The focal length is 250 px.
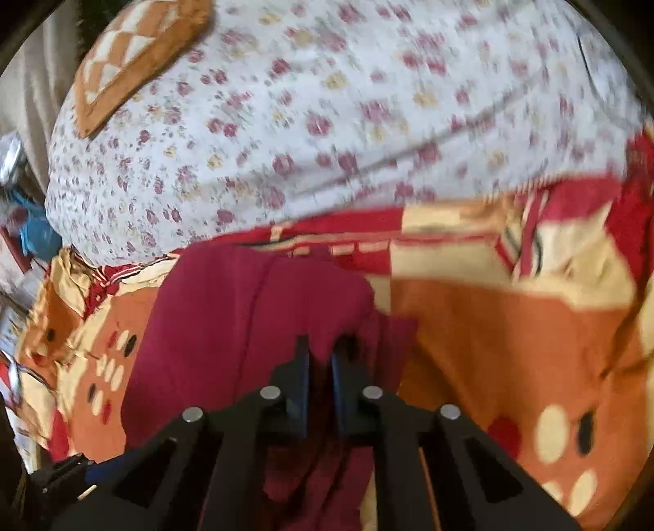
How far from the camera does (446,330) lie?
154mm

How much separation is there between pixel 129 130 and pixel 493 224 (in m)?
0.55

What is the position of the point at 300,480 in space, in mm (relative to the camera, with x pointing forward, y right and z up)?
(94, -8, -99)

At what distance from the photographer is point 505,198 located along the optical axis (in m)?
0.19

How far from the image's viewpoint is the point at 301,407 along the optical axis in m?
0.07

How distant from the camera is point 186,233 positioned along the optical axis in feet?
1.13

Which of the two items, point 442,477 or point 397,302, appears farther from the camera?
point 397,302

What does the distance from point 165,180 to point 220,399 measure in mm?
333

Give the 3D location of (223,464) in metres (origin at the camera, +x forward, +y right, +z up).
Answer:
(0.047, -0.023, -0.047)

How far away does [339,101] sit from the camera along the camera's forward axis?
0.714ft

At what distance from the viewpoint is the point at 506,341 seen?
134mm

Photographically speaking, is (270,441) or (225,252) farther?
(225,252)

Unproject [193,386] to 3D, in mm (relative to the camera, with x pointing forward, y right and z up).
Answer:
(133, -76, -67)

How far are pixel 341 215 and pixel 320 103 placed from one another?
0.13 metres

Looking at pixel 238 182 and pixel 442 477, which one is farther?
pixel 238 182

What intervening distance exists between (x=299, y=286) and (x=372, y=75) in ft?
0.79

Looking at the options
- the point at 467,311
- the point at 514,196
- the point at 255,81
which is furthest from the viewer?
the point at 255,81

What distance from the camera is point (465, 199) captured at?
0.753 ft

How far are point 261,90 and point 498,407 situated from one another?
1.255 feet

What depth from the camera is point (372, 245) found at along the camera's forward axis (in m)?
0.24

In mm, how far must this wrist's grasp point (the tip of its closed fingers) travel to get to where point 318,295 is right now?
30

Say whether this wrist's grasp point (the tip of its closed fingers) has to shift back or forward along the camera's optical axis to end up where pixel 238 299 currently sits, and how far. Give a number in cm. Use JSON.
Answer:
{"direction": "forward", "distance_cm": 3.2}

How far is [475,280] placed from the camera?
0.18 meters

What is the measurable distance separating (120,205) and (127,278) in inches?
5.92

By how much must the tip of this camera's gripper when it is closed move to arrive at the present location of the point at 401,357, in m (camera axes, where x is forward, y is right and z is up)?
(0.011, 0.050, -0.011)

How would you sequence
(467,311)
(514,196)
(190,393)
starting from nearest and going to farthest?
1. (190,393)
2. (467,311)
3. (514,196)

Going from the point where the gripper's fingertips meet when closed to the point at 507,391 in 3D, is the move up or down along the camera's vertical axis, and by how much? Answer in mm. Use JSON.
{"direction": "down", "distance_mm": 35}
